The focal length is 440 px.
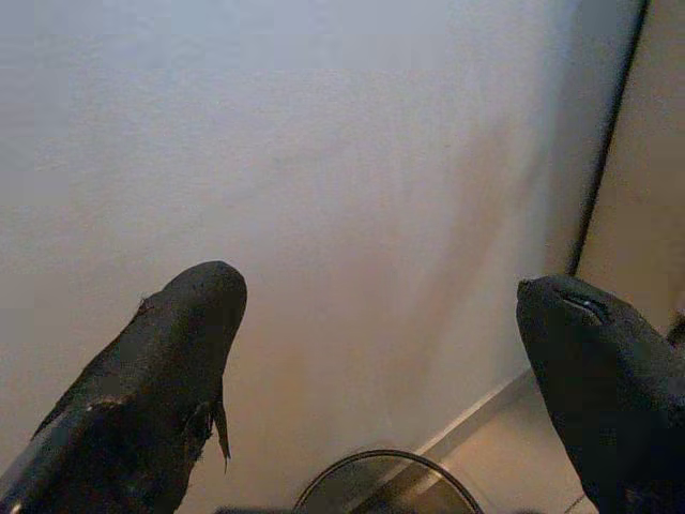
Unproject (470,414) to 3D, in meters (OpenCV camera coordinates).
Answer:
(0.211, 0.269, 0.737)

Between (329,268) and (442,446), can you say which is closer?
(329,268)

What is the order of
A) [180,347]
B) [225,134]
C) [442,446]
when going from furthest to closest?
[442,446]
[225,134]
[180,347]

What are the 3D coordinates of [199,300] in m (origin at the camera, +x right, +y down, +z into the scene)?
(-0.027, 0.008, 0.080)

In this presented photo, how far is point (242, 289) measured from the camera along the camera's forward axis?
0.102m

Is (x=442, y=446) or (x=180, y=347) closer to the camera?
(x=180, y=347)

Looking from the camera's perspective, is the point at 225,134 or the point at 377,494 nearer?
the point at 225,134

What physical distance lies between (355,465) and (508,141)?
436 mm

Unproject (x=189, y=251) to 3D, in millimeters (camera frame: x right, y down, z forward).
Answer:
(-92, -3, 256)

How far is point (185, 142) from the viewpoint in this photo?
0.722ft

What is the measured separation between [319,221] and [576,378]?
0.246 m

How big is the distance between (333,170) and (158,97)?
0.397ft

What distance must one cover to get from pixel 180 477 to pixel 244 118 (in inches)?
7.76

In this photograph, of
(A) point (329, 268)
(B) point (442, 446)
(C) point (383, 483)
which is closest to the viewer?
(A) point (329, 268)

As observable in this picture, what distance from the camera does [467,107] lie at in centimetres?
33.9

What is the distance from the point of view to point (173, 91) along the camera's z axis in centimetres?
20.4

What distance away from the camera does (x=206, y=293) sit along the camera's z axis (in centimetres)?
8.3

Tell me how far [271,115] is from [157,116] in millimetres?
61

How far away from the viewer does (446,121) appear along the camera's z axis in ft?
1.094

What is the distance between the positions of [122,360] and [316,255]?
0.267 meters

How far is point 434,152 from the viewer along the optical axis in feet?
1.135

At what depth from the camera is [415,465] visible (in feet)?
2.054

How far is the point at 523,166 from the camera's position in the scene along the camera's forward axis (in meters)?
0.435
